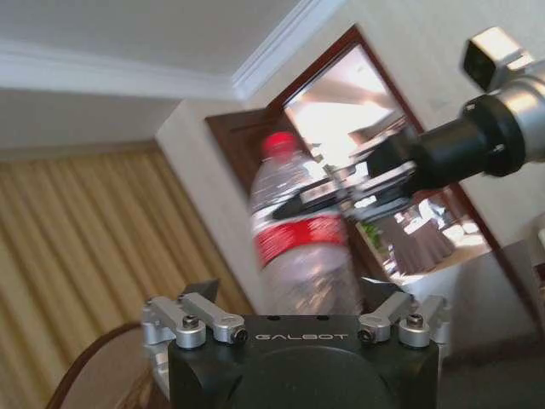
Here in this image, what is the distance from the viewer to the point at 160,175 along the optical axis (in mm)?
2495

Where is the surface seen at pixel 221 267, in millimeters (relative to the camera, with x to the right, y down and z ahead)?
(-368, 411, 2387)

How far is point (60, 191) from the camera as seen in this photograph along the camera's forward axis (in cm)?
196.5

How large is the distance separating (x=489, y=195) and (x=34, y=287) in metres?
2.375

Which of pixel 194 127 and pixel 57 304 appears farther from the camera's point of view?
pixel 194 127

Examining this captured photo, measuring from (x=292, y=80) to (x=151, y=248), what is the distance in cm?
145.5

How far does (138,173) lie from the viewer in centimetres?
239.7

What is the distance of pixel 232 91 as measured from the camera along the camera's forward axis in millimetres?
2503

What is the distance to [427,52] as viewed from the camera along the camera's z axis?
1.797m

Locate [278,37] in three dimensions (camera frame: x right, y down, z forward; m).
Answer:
(0.029, -1.156, 2.245)

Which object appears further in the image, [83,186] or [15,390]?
[83,186]

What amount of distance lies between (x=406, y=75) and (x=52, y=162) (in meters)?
2.149

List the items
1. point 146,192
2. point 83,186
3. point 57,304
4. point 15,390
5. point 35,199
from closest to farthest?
point 15,390 → point 57,304 → point 35,199 → point 83,186 → point 146,192

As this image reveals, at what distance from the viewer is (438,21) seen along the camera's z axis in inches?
68.32

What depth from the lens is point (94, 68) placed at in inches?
68.57

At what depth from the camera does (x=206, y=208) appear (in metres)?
2.363

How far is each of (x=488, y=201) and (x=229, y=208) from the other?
4.986 feet

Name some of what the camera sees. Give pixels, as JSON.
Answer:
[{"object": "bottle", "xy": [302, 234]}]
